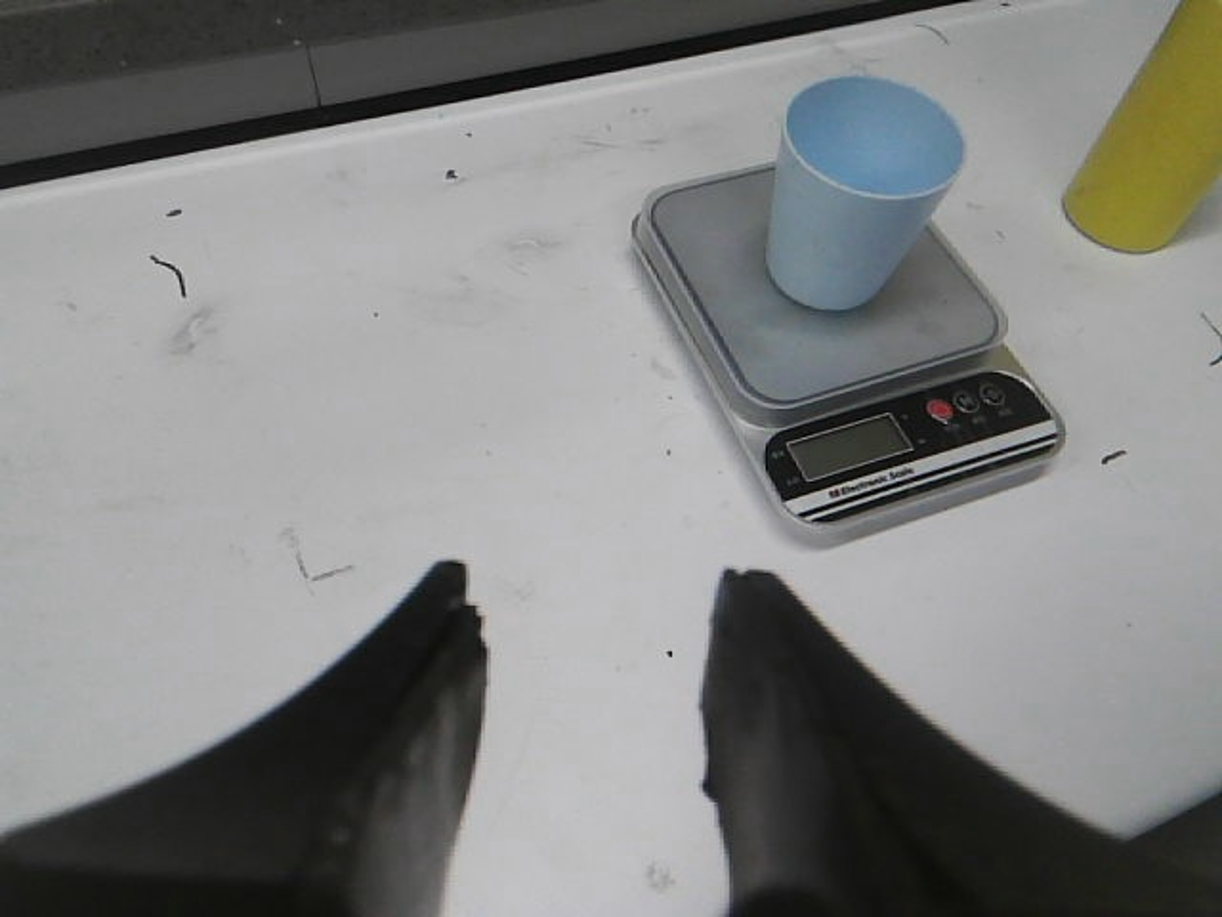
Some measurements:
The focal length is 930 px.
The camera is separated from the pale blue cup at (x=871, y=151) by 42 centimetres.
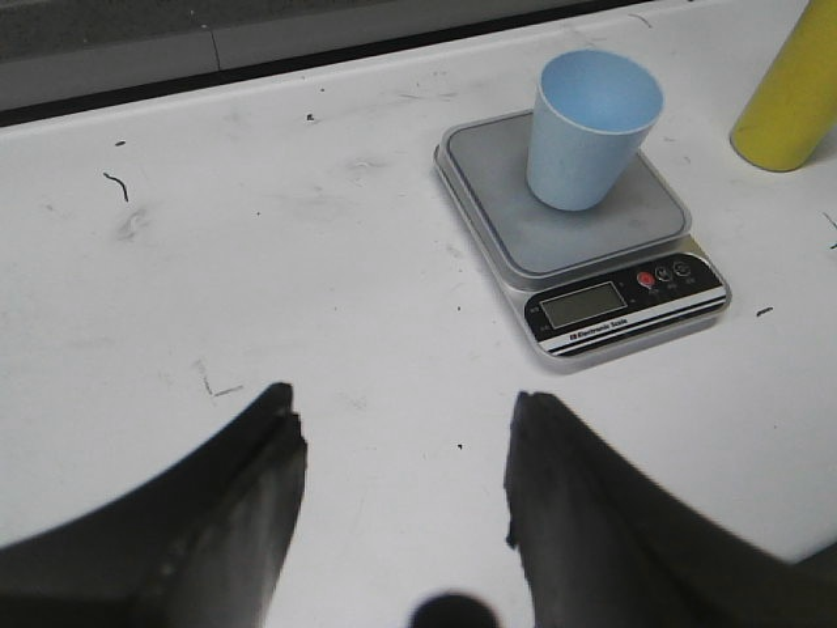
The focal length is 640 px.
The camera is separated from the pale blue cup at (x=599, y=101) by 42 centimetres.
